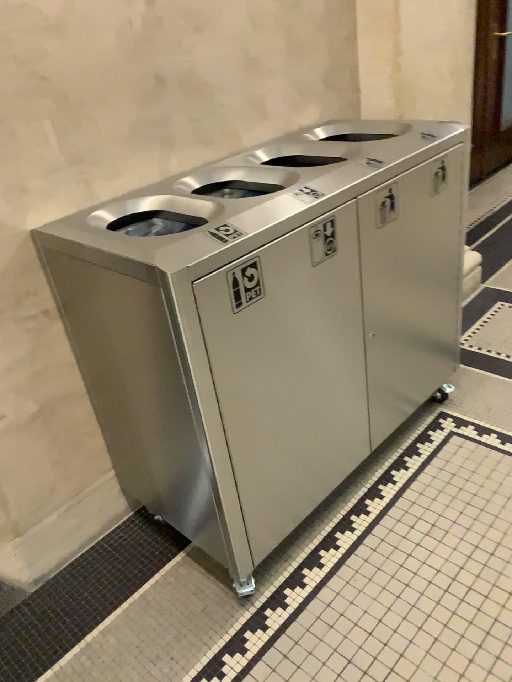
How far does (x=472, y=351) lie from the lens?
244 cm

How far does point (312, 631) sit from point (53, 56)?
1.57m

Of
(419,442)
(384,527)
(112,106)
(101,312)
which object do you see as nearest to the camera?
(101,312)

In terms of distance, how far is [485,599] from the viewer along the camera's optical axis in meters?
1.48

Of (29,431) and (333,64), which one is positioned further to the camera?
(333,64)

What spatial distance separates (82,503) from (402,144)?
1478mm

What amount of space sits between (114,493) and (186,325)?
974 millimetres

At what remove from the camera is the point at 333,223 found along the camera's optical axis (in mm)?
1370

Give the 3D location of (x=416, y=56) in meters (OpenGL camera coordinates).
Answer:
(0.61, 1.08, -2.16)

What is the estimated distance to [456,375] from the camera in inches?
88.0

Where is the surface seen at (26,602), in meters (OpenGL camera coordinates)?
(-0.68, -0.78, -1.68)

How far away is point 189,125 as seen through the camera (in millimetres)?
1704

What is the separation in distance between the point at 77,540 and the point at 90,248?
103cm

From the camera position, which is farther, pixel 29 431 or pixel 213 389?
pixel 29 431

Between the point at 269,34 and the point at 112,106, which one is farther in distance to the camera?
the point at 269,34

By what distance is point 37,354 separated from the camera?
60.2 inches

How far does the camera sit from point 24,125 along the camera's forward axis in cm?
135

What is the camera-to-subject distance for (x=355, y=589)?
1556mm

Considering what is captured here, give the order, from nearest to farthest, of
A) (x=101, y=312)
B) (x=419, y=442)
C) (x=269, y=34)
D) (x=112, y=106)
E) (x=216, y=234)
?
(x=216, y=234) < (x=101, y=312) < (x=112, y=106) < (x=269, y=34) < (x=419, y=442)

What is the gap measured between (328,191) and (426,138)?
59 cm

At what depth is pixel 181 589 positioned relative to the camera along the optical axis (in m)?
1.63

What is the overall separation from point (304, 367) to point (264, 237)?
0.39 meters

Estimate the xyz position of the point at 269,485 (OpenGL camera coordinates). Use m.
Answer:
(0.03, -0.38, -1.48)
